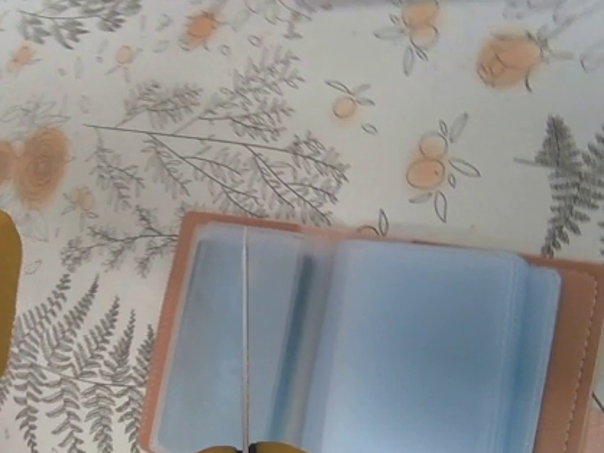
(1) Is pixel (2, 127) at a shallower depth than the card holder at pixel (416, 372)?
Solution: no
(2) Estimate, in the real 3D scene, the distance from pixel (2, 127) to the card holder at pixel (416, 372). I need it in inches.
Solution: 11.3 in
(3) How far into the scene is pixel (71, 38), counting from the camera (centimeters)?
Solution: 31.4 cm
